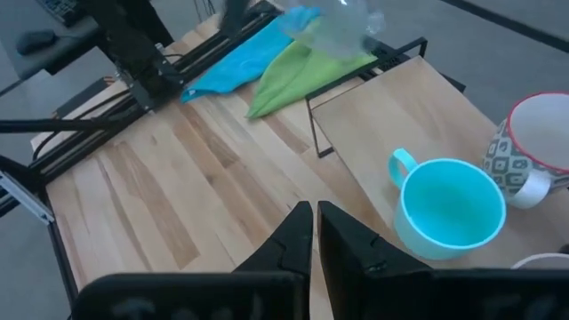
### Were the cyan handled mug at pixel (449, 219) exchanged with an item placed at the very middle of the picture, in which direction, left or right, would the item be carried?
Right

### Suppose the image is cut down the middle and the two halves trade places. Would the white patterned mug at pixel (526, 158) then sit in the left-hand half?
Yes

